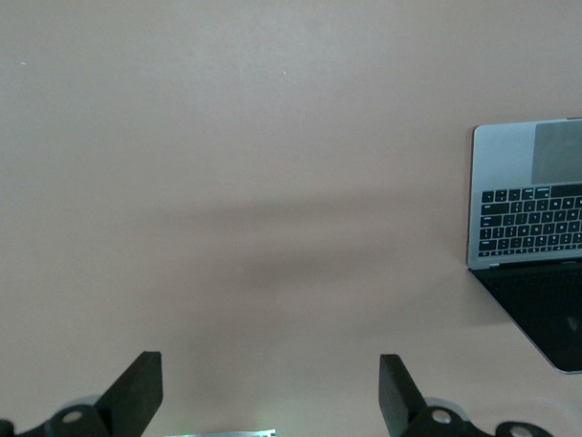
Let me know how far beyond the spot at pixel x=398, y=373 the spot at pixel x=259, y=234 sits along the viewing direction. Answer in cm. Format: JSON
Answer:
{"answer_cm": 40.6}
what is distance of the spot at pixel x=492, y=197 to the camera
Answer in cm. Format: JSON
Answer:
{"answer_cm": 52.1}
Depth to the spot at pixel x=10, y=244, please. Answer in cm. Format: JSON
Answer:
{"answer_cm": 53.1}
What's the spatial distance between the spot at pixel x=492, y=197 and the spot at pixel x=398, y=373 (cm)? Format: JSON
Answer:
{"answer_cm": 47.2}
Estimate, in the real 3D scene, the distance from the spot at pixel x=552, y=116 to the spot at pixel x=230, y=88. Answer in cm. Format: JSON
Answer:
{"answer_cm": 43.8}
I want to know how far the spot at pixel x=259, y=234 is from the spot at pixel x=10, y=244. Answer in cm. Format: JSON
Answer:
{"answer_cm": 35.8}
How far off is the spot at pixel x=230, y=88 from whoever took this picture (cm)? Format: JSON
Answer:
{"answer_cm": 48.2}
